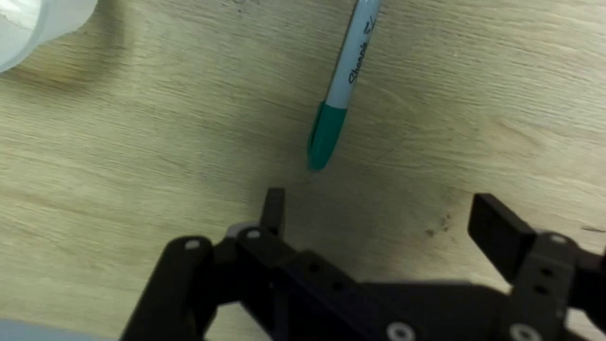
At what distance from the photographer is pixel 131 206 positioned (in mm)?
310

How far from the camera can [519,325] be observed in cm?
7.3

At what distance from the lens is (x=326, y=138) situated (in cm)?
26.8

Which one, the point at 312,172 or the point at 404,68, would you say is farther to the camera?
the point at 312,172

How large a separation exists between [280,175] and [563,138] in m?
0.241

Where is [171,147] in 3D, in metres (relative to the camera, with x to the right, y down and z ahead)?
(-0.112, -0.020, 0.288)

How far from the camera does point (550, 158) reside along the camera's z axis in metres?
0.300

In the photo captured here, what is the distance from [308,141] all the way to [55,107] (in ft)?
0.659

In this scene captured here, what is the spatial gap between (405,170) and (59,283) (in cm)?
35.0

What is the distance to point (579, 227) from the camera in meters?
0.331

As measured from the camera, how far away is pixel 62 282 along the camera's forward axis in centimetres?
34.3

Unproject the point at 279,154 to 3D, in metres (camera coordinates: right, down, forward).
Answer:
(-0.022, -0.015, 0.293)

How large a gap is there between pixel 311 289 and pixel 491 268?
0.329 meters

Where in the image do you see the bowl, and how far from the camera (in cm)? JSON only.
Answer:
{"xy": [66, 17], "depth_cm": 19.8}

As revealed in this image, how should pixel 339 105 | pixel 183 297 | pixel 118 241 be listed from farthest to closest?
pixel 118 241 → pixel 339 105 → pixel 183 297

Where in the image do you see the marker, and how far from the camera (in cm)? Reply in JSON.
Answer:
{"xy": [338, 89], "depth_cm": 25.0}

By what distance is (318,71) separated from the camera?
0.265m

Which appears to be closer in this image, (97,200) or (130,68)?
(130,68)

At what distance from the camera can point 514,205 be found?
31.9cm
